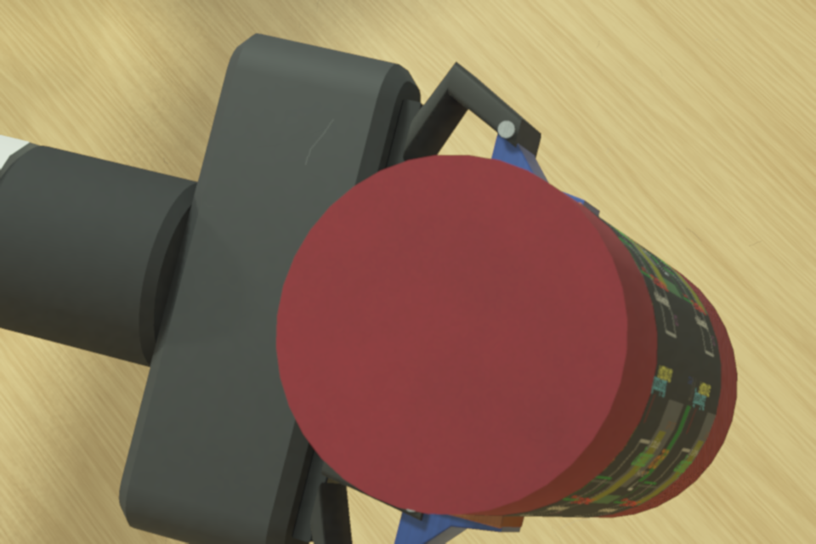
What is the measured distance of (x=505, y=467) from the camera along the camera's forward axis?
51.3 cm

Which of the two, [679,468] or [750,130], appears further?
[750,130]

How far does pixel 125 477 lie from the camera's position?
2.224 feet

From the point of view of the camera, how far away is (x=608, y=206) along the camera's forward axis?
1053 millimetres

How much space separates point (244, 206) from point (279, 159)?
0.053 feet

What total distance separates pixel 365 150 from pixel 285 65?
0.034 metres

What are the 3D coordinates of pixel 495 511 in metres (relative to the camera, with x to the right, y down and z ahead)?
(0.019, 0.051, 0.524)

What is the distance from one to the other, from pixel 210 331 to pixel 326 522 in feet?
0.200

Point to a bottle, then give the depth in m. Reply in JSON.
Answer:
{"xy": [499, 349], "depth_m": 0.516}

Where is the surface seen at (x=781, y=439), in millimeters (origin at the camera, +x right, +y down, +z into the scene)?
(148, 66, 976)

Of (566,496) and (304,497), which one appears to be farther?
(304,497)

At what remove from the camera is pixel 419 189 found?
0.524m

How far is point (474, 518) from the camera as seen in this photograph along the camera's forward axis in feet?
2.145

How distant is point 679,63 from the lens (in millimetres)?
1107

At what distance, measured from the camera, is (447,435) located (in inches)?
20.35

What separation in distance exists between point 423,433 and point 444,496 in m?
0.014

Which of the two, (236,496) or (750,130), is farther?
(750,130)

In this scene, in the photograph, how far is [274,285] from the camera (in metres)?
0.670
